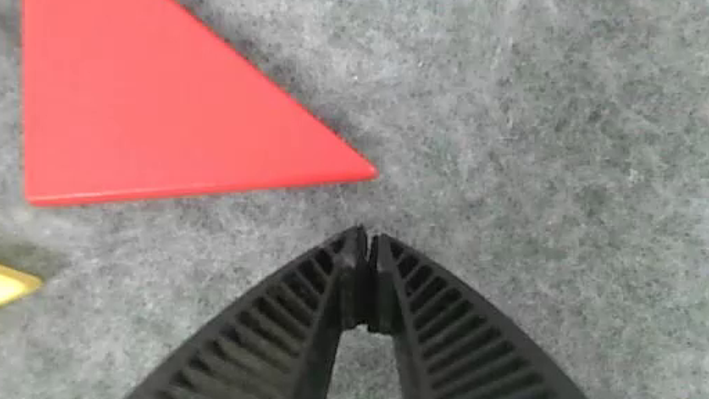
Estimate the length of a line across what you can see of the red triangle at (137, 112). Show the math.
Physical size: about 4.5 cm
Edge pixels: (60, 206), (207, 28)
Apparent size = sqrt((207 - 60)^2 + (206 - 28)^2) = 231 px
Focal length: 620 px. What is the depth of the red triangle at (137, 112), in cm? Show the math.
Distance = focal length * physical size / apparent size = 620 * 4.5 / 231 = 12.1 cm
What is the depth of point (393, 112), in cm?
14.1
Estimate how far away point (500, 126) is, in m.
0.143
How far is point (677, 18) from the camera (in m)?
0.152
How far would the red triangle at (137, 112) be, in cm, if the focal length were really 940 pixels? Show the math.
Distance = focal length * physical size / apparent size = 940 * 4.5 / 231 = 18.3 cm
